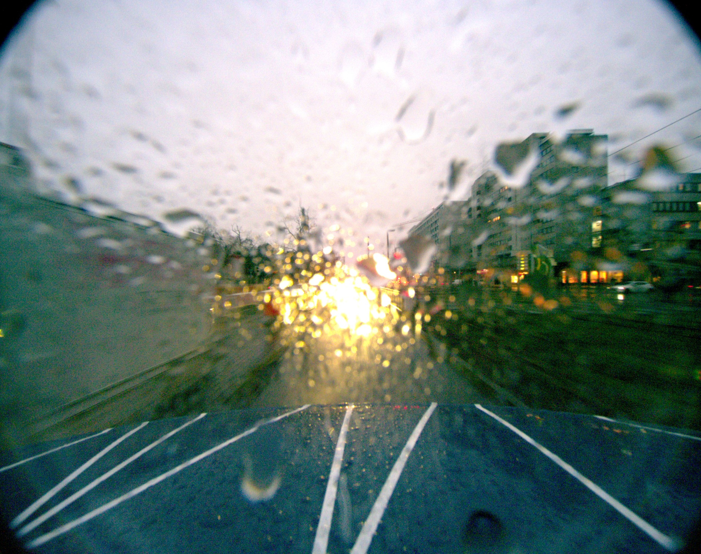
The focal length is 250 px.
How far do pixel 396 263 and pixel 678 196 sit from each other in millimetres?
59839

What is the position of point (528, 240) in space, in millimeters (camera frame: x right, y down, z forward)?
(47081, -10447, 65467)

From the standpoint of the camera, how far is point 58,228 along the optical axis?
61.7 feet

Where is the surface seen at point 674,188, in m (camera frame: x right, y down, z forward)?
(60.34, -17.00, 46.05)

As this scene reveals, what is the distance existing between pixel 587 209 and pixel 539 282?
91.1 feet

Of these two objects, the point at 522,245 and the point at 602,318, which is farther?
the point at 522,245

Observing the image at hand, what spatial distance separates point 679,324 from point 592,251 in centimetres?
3919

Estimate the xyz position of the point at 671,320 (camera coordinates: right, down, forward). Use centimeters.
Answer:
(1279, 161, 986)

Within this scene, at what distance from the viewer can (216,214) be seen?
16.4 feet

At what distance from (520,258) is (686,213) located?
3378cm

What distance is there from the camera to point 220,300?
486cm

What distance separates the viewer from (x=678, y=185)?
4572 centimetres

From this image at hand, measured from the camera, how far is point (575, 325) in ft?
29.8

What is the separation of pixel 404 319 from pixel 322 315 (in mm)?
4024

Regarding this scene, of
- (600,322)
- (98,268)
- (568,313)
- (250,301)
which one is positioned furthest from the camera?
(98,268)

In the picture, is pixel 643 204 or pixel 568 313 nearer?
pixel 568 313

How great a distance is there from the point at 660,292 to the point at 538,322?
38.7 metres

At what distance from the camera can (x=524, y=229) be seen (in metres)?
65.5

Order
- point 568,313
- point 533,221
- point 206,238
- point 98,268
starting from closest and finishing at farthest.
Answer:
point 206,238, point 568,313, point 98,268, point 533,221

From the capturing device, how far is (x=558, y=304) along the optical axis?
16.2 meters

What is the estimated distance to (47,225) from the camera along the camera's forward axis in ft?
52.4

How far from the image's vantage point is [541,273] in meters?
45.4

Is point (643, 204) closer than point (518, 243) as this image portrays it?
Yes
